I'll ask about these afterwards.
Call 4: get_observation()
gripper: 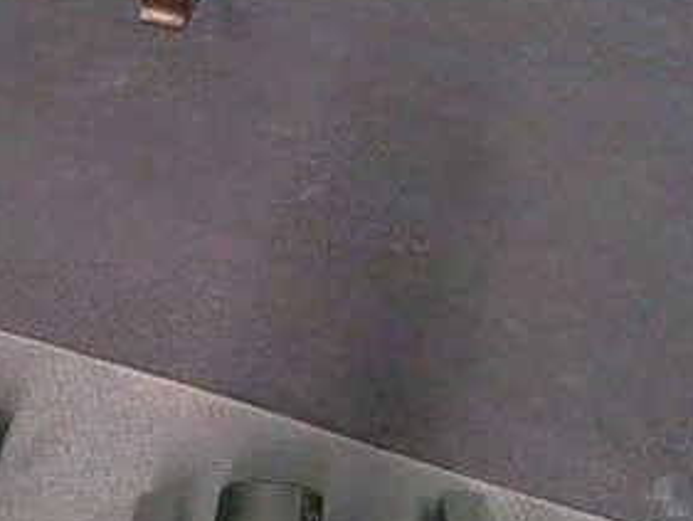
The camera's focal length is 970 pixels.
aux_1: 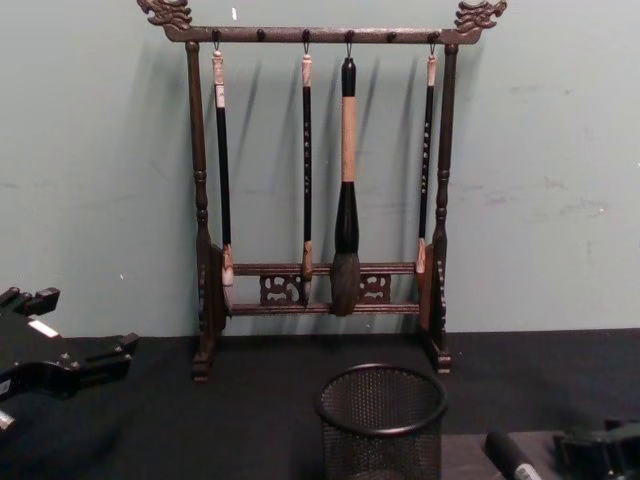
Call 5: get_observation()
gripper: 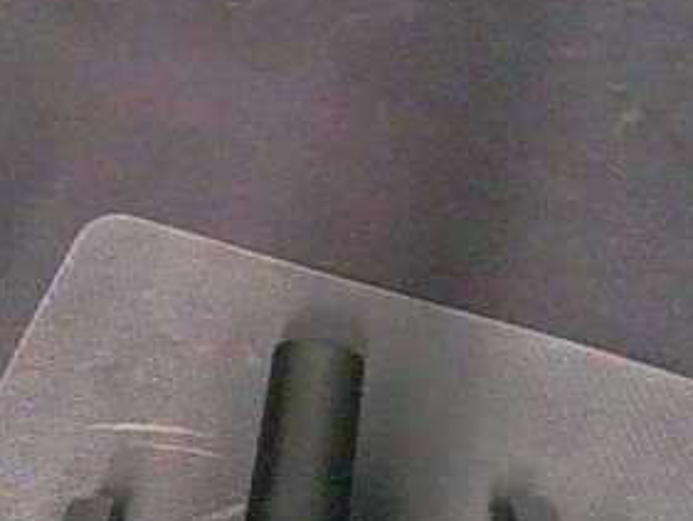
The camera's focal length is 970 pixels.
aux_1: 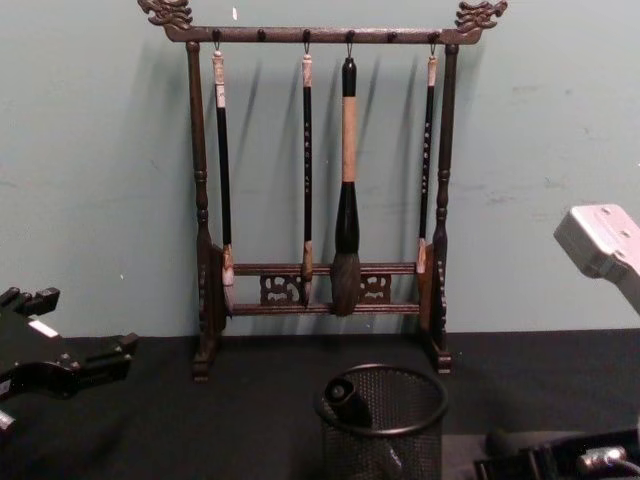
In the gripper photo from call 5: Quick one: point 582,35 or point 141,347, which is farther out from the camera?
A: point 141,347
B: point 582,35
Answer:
B: point 582,35
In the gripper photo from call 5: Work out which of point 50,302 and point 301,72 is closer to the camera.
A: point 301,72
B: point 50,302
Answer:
B: point 50,302
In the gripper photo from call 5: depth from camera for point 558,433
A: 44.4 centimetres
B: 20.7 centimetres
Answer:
B: 20.7 centimetres
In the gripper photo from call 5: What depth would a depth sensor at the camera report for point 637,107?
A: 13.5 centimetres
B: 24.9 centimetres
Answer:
B: 24.9 centimetres
